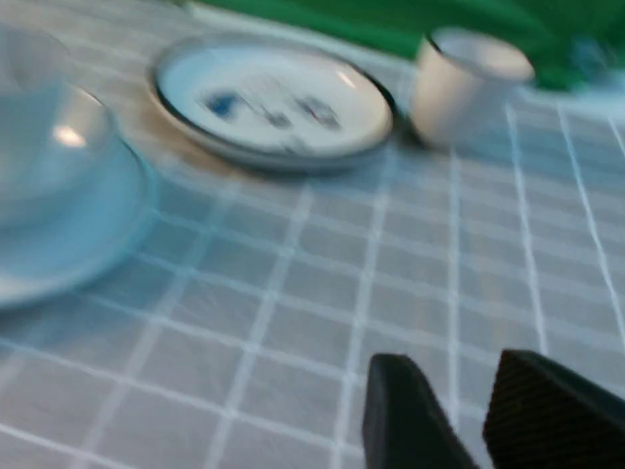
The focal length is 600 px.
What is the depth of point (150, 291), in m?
0.309
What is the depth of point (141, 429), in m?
0.249
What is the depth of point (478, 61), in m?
0.443
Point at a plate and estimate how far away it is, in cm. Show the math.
Pixel: (275, 103)
Endpoints: (149, 81), (392, 126)
Apparent size = √((392 - 149)² + (126 - 81)²) = 247 px
Actual size ≈ 17.7 cm
Distance = focal length × actual size / apparent size = 600 × 17.7 / 247 = 43.0 cm
